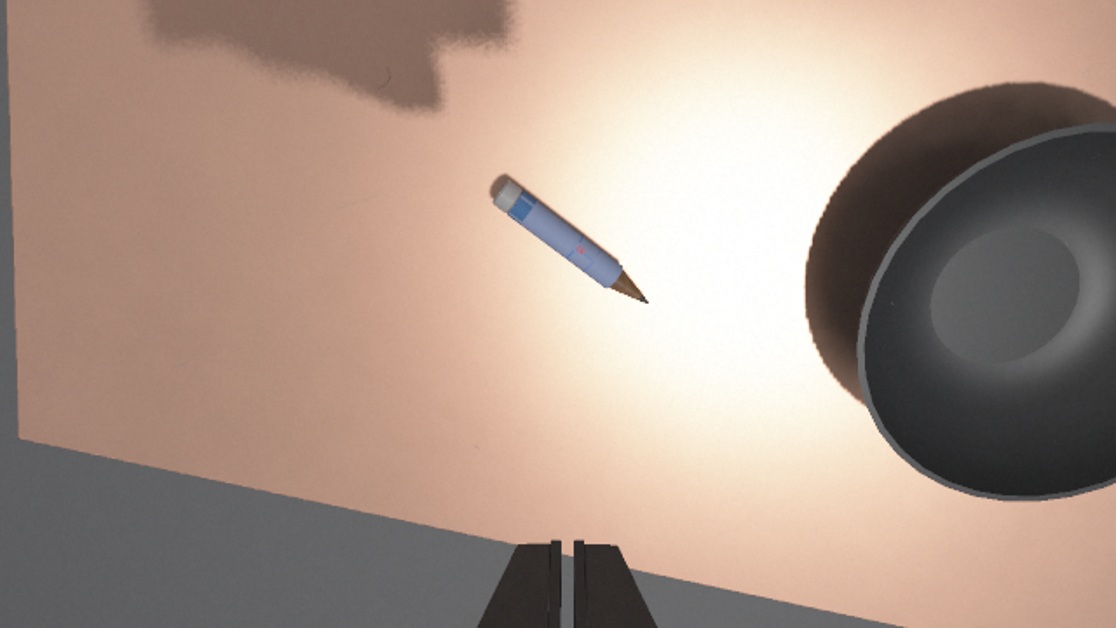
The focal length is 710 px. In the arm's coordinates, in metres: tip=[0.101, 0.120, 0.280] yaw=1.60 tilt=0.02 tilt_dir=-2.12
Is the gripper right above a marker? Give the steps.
Marker: at (565, 239)
Spot straight below the gripper: (575, 248)
Error right in the image ≈ -0.005 m
Error up in the image ≈ 0.004 m
Image right, in the arm's axes = (cos(yaw), sin(yaw)) = (cos(1.60), sin(1.60)) = (-0.029, 1.000)
Image up, in the arm's axes = (-sin(yaw), cos(yaw)) = (-1.000, -0.029)
Move = error right * image right + error up * image up = -0.005 * (-0.029, 1.000) + 0.004 * (-1.000, -0.029) = (-0.004, -0.005) m
New position = tip + move = (0.101, 0.120) + (-0.004, -0.005) = (0.097, 0.115) m
Length of the move = sqrt((-0.004)^2 + (-0.005)^2) = 0.006 m
Lined up (within 0.02 m)? 0.006 < 0.02, so yes
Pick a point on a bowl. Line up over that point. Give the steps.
Bowl: at (1003, 323)
Spot straight below the gripper: (575, 248)
Error right in the image ≈ 0.206 m
Error up in the image ≈ -0.038 m
Image right, in the arm's axes = (cos(yaw), sin(yaw)) = (cos(1.60), sin(1.60)) = (-0.029, 1.000)
Image up, in the arm's axes = (-sin(yaw), cos(yaw)) = (-1.000, -0.029)
Move = error right * image right + error up * image up = 0.206 * (-0.029, 1.000) + (-0.038) * (-1.000, -0.029) = (0.032, 0.207) m
New position = tip + move = (0.101, 0.120) + (0.032, 0.207) = (0.133, 0.327) m
Length of the move = sqrt(0.032^2 + 0.207^2) = 0.209 m
Already lined up (within 0.02 m)? 0.209 >= 0.02, so no
